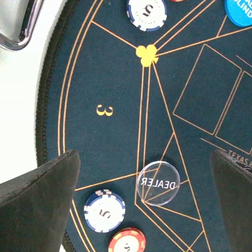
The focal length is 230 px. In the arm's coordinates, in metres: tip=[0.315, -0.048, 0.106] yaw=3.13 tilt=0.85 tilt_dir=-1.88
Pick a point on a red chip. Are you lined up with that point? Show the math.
Red chip: pixel (127, 242)
Where the gripper would land if lowered straight down: (115, 139)
Offset right in the image ≈ 0.010 m
Offset up in the image ≈ -0.114 m
Image right, in the arm's axes = (cos(yaw), sin(yaw)) = (cos(3.13), sin(3.13)) = (-1.000, 0.012)
Image up, in the arm's axes = (-sin(yaw), cos(yaw)) = (-0.012, -1.000)
Move = offset right × image right + offset up × image up = 0.010 × (-1.000, 0.012) + (-0.114) × (-0.012, -1.000) = (-0.009, 0.114) m
Target = tip + move = (0.315, -0.048) + (-0.009, 0.114) = (0.306, 0.066) m
Distance to move = √((-0.009)² + 0.114²) = 0.114 m
Lined up (within 0.02 m)? 0.114 ≥ 0.02, so no
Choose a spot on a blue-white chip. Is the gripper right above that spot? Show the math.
Blue-white chip: pixel (104, 210)
Where the gripper would land if lowered straight down: (115, 139)
Offset right in the image ≈ -0.014 m
Offset up in the image ≈ -0.072 m
Image right, in the arm's axes = (cos(yaw), sin(yaw)) = (cos(3.13), sin(3.13)) = (-1.000, 0.012)
Image up, in the arm's axes = (-sin(yaw), cos(yaw)) = (-0.012, -1.000)
Move = offset right × image right + offset up × image up = -0.014 × (-1.000, 0.012) + (-0.072) × (-0.012, -1.000) = (0.015, 0.072) m
Target = tip + move = (0.315, -0.048) + (0.015, 0.072) = (0.330, 0.024) m
Distance to move = √(0.015² + 0.072²) = 0.074 m
Lined up (within 0.02 m)? 0.074 ≥ 0.02, so no
